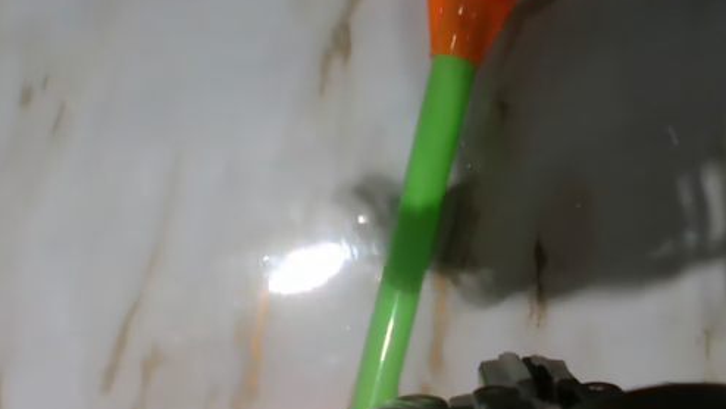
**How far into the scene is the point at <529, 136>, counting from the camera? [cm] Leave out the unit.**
31.3

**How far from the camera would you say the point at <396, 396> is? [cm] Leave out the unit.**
29.8

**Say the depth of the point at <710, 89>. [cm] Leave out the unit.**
30.9

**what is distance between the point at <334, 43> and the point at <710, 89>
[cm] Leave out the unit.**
17.9

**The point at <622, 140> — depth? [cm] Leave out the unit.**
31.2

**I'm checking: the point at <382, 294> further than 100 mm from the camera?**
yes

